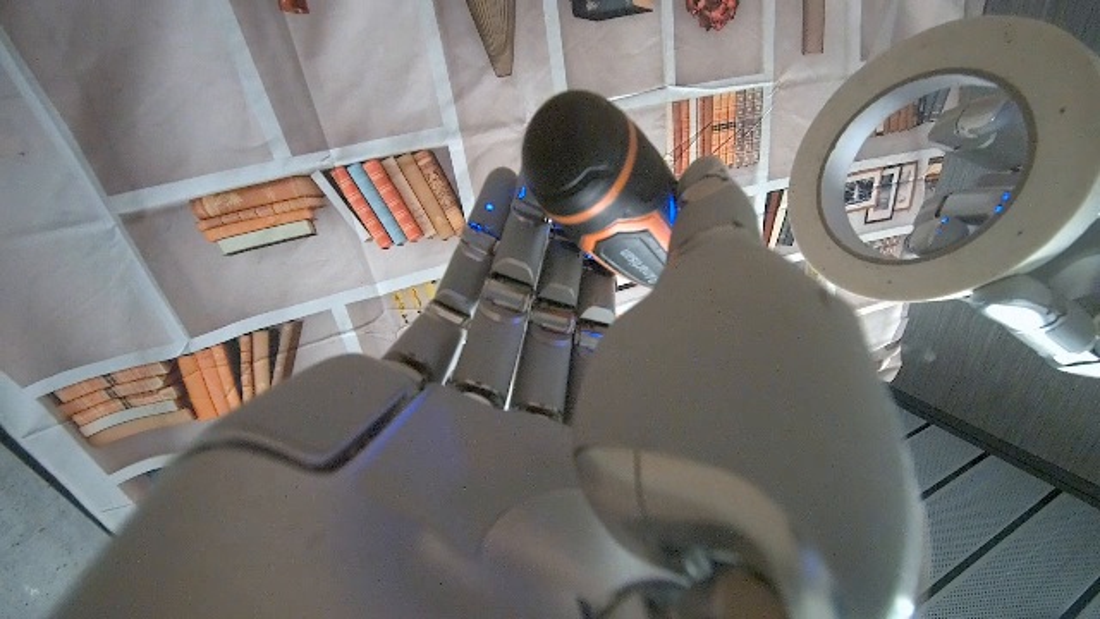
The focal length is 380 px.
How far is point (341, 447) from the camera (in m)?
0.059
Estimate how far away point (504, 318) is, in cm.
11.8
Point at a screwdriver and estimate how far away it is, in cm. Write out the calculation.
Pixel: (602, 181)
Edge pixels: (561, 227), (652, 144)
Apparent span = √((652 − 561)² + (227 − 144)²) = 123 px
Real span ≈ 3.5 cm
Distance from the camera = focal length × real span / apparent span = 380 × 3.5 / 123 = 10.8 cm
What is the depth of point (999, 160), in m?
0.206
